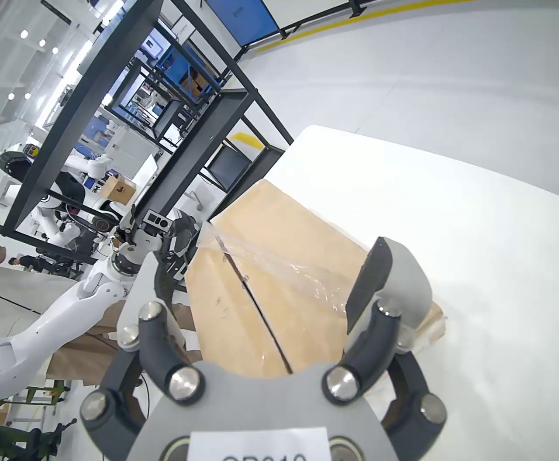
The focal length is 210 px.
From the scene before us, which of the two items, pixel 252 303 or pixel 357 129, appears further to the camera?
pixel 357 129

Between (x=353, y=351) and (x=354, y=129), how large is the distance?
1.54 m

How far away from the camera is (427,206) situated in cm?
33.4

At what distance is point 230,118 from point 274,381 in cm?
73.1

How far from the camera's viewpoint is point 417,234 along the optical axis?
1.070 ft

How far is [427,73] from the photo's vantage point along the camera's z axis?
1.20 metres

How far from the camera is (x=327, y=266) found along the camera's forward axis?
0.716ft

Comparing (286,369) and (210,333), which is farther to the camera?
(210,333)

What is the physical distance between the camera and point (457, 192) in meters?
0.31

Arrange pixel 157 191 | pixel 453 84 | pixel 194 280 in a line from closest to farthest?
1. pixel 194 280
2. pixel 157 191
3. pixel 453 84

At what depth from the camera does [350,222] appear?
1.345 ft

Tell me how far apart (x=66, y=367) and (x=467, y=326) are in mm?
1045

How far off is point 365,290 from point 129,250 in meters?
0.44

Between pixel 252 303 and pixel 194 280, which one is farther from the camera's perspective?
pixel 194 280

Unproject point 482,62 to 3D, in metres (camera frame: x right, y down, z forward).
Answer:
(1.144, -0.924, 1.011)

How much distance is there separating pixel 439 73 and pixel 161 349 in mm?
1773

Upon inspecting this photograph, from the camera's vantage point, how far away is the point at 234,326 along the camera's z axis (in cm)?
25.8

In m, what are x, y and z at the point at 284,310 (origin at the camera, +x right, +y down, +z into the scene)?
(0.010, 0.087, 0.227)

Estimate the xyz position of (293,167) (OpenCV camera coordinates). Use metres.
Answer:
(0.052, -0.173, 0.596)

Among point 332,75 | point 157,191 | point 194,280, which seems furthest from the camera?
point 332,75

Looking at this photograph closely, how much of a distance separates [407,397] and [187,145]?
96.7 cm

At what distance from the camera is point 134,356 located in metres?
0.07

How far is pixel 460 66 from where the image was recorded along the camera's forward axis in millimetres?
1084
